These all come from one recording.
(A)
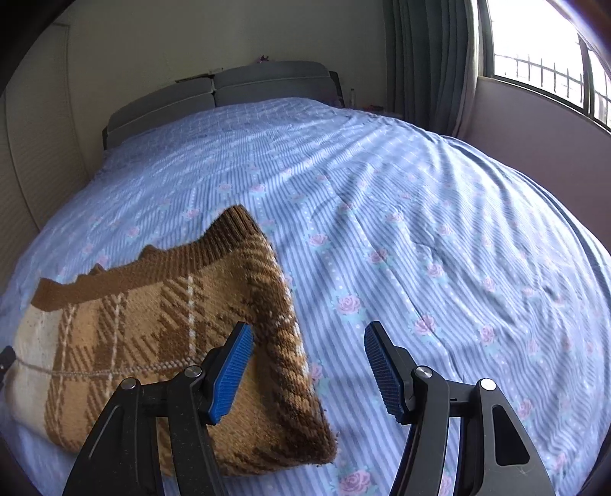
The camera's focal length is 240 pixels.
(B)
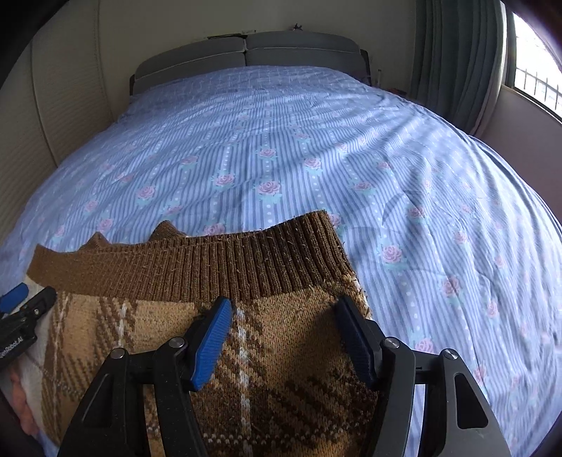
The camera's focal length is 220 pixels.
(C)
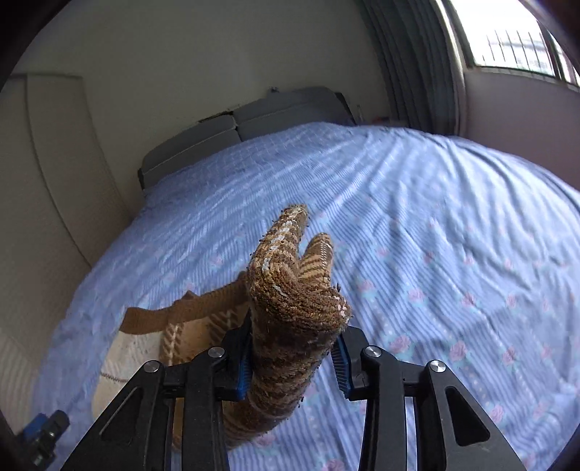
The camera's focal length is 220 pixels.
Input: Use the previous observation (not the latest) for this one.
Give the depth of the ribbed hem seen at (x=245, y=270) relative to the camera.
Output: 5.2 inches
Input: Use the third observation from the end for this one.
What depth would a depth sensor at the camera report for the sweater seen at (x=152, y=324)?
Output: 5.9 inches
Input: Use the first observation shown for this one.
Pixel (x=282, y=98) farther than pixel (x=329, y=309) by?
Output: 40.7 inches
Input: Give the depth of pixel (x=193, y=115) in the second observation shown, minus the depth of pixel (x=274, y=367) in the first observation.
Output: 12.8 inches
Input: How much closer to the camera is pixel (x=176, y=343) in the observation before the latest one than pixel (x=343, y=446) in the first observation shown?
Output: 1.8 inches
